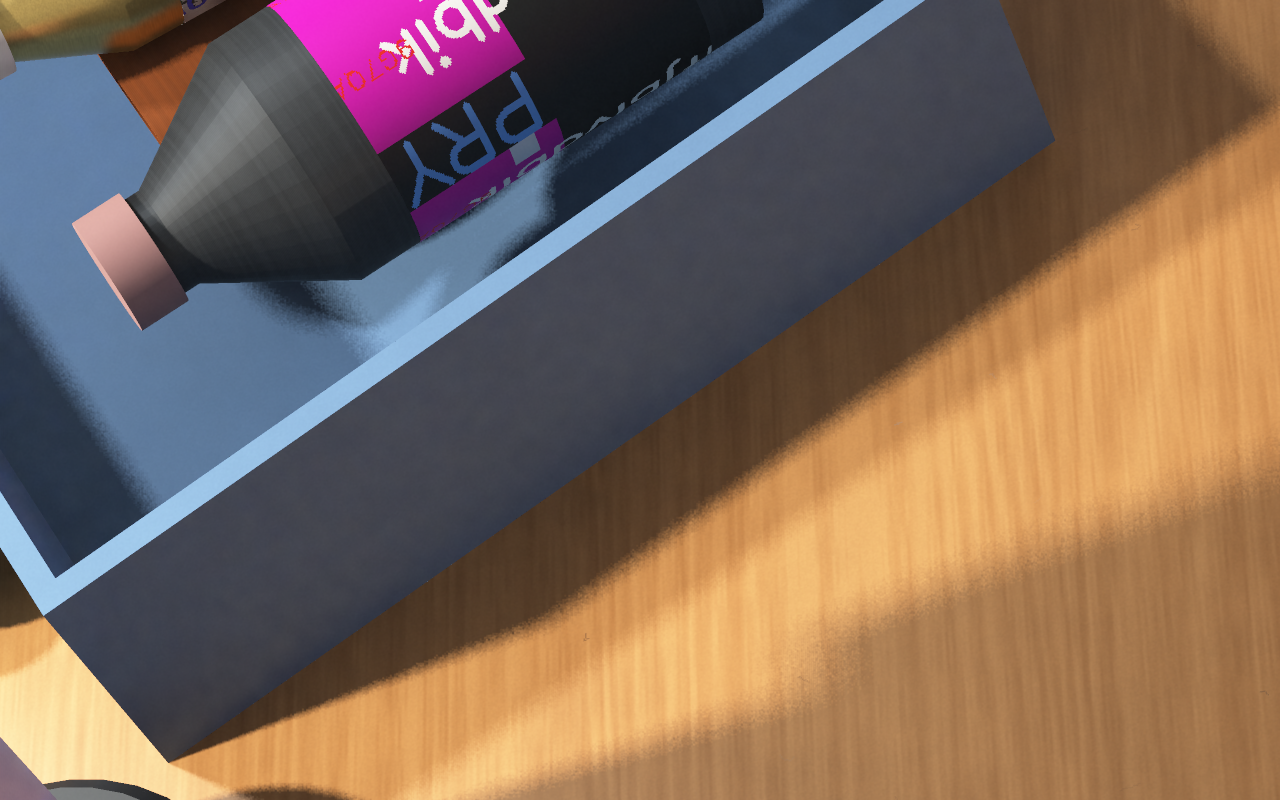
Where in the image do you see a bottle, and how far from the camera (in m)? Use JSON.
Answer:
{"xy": [376, 130], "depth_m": 1.073}

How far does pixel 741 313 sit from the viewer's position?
1111 mm

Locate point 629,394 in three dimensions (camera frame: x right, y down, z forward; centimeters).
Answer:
(-0.2, -0.1, 111.0)

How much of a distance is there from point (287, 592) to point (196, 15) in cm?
14.5

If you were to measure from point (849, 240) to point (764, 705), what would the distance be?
0.12m

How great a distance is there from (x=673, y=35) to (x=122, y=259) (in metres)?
0.14

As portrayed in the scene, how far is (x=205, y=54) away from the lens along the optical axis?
109.5 centimetres

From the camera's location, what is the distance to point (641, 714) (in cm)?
108.2

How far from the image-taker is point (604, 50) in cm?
108.6

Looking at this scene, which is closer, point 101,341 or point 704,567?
point 704,567

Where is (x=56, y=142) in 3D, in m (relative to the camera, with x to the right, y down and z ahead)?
(-0.152, -0.067, 1.220)

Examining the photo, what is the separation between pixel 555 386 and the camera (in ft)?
3.59

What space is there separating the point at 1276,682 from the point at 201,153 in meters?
0.27

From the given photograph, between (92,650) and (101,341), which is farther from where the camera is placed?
(101,341)

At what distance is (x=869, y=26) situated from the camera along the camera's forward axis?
1.07 m

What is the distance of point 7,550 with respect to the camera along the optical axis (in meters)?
1.06

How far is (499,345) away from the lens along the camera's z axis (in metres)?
1.07
